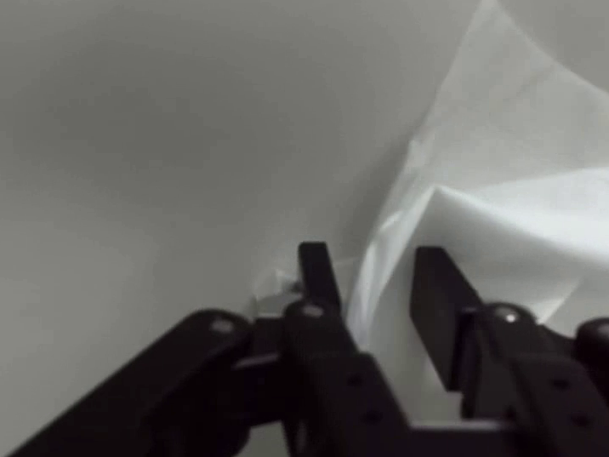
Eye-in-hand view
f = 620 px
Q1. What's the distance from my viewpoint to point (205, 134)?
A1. 18 cm

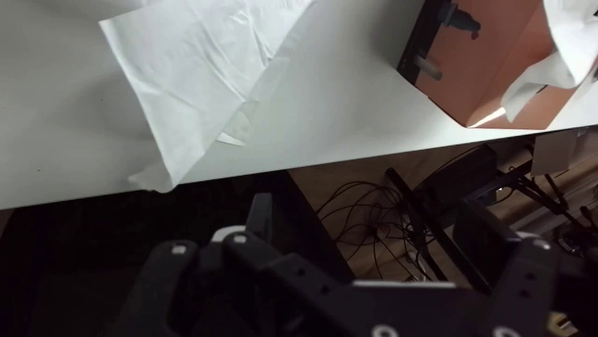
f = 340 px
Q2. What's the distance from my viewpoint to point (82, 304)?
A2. 46 cm

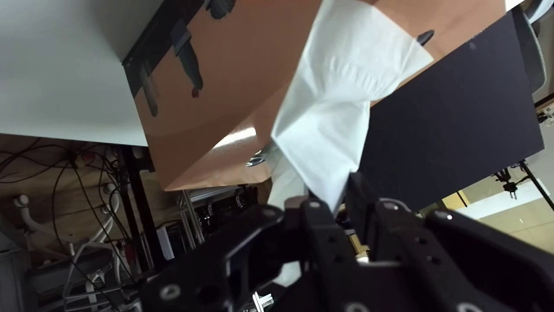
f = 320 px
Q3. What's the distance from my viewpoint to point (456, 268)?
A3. 9 cm

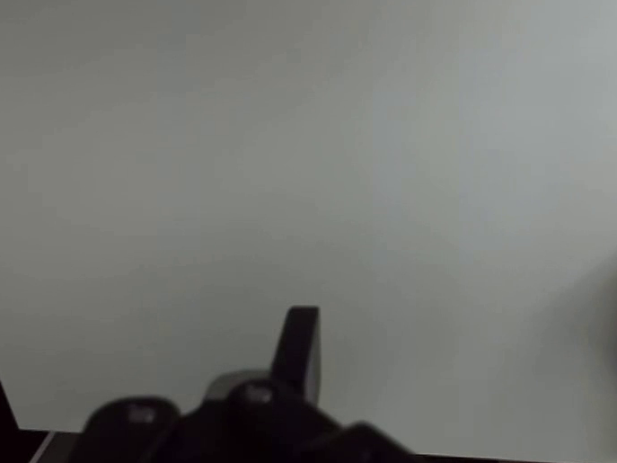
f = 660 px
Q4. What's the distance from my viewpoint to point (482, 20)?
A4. 53 cm

